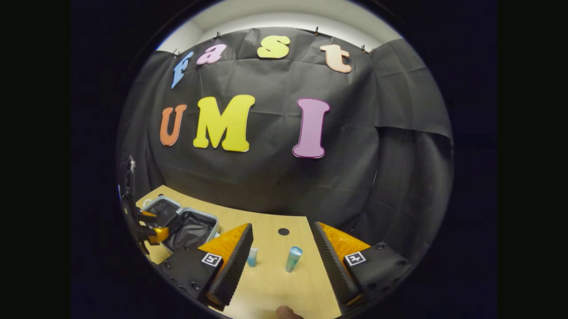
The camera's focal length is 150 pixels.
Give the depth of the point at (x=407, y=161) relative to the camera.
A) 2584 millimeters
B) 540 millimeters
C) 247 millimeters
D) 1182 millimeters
B)
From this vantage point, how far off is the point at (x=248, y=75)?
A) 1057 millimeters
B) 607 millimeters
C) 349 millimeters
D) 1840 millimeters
B)
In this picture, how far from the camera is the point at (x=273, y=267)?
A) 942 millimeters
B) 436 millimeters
B)
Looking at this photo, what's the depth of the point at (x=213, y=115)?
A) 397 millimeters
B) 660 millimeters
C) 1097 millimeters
B)
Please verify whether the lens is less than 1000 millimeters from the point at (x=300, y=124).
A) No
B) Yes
B)
